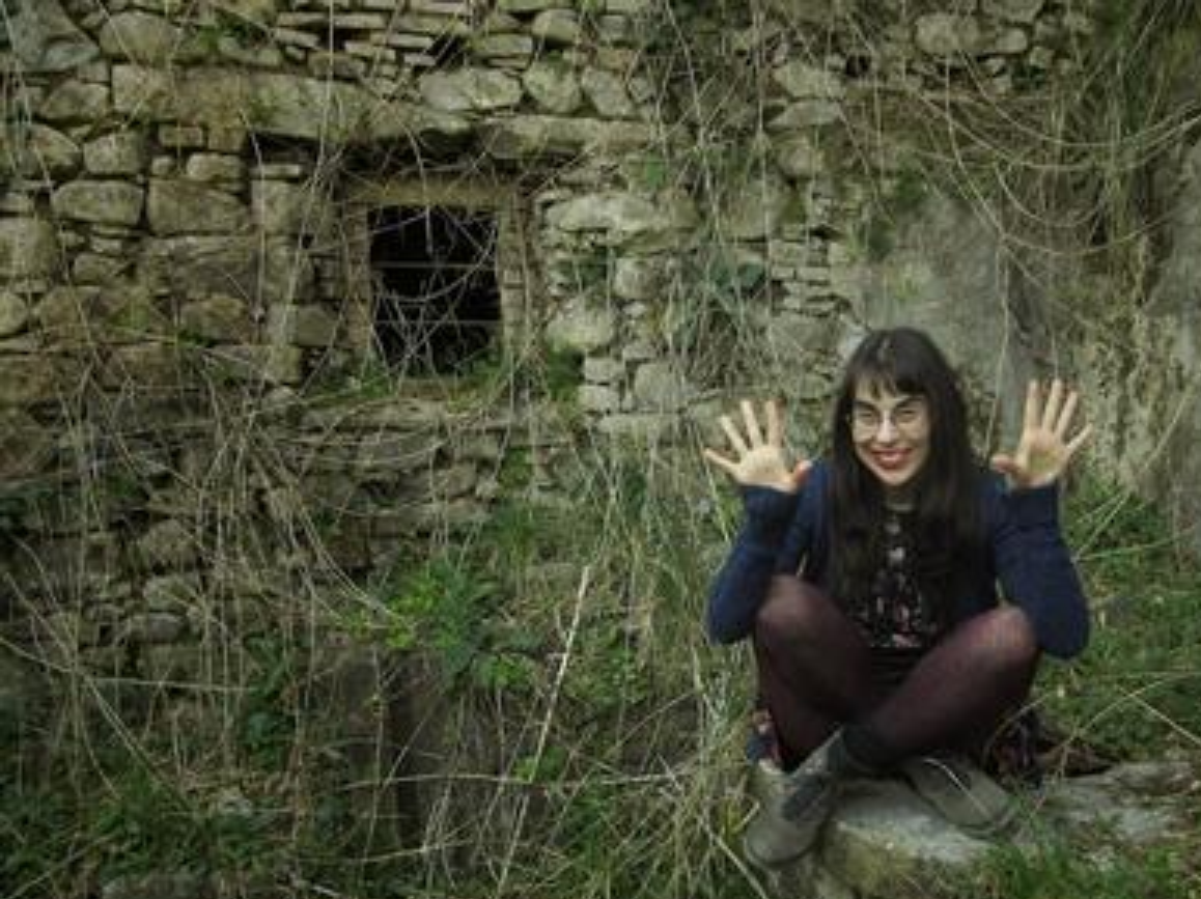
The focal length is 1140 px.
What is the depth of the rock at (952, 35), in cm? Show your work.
Edges: (915, 35), (981, 35)
Physical span: about 25.2 cm
Span in the image = 981 - 915 = 66 px
Distance = focal length * physical span / span in the image = 1140 * 25.2 / 66 = 435.3 cm
